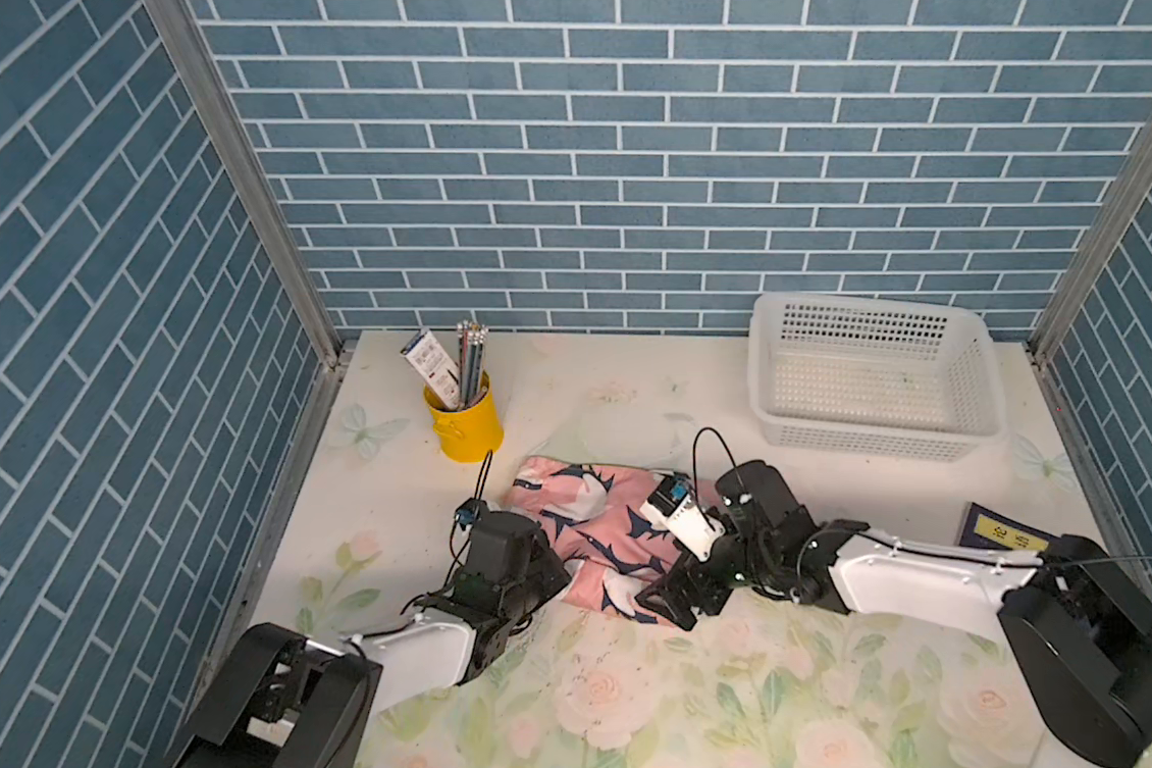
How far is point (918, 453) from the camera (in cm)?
105.8
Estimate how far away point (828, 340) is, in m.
1.197
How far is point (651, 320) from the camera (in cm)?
123.6
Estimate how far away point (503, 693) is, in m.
0.874
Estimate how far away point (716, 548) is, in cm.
80.5
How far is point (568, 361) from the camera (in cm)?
120.7
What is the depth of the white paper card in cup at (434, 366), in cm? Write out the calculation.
Real size ≈ 10.8 cm
Endpoints: (409, 335), (459, 396)
Size in the image = √((459 − 409)² + (396 − 335)²) = 79 px
Focal length ≈ 750 px
Distance from the camera = focal length × real size / size in the image = 750 × 10.8 / 79 = 102.5 cm
